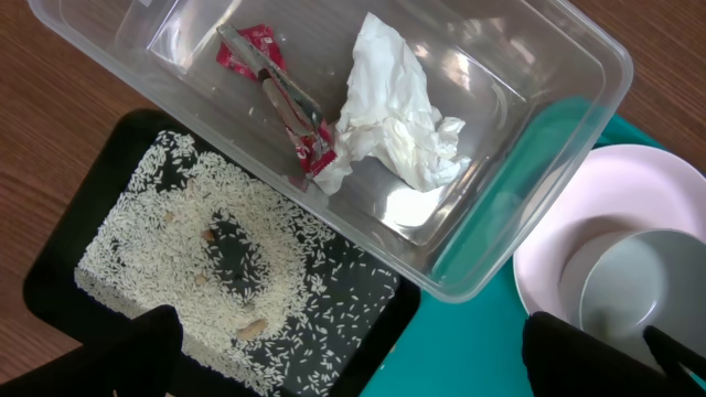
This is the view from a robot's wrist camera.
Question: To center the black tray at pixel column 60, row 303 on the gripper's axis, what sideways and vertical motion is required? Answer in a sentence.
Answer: To line the gripper up with the black tray at pixel column 60, row 303 in its own frame, it should move 24.6 centimetres left and 13.7 centimetres down.

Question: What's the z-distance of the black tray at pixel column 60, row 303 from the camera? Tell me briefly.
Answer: Estimated at 29.7 centimetres.

